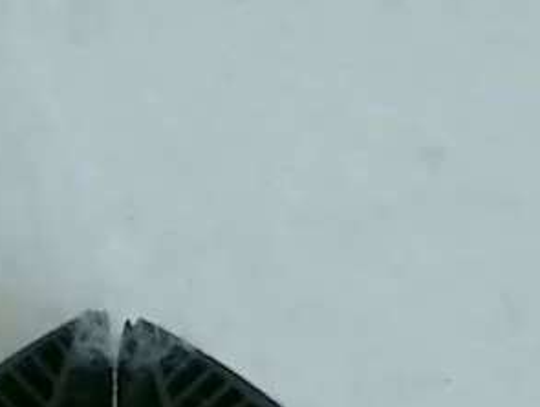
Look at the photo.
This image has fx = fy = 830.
[request] How far is the table near (346, 46) to the spot at (57, 197) in centimeters?
[reply] Roughly 7cm.
[request] Work out how far the spot at (509, 228) is from the spot at (341, 325). Use centimeters.
[reply] Roughly 4cm.
[request] How far does the spot at (509, 228) lie from the point of view of this shot in centimeters?
[reply] Roughly 18cm.
[request] At what distance from the camera does the table near (346, 46) appear in centimeters?
[reply] Roughly 18cm.
[request] From the camera's point of view, which is nearer: the spot at (539, 319) or the spot at (57, 197)?
[reply] The spot at (57, 197).
